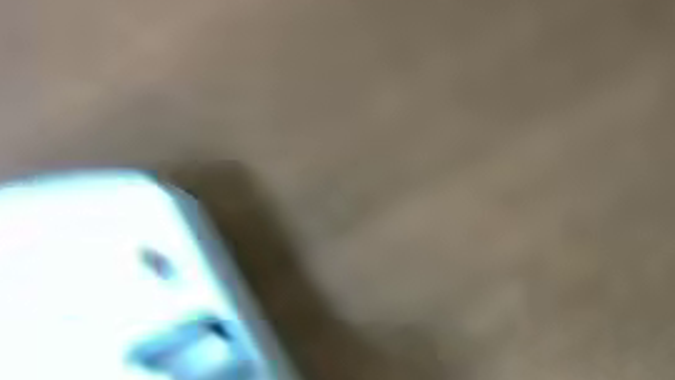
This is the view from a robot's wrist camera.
camera range to the blurred socket at pixel column 203, row 361: 17.4 cm
distance camera to the surface at column 218, row 193: 20.4 cm
camera range to the surface at column 326, row 358: 18.9 cm
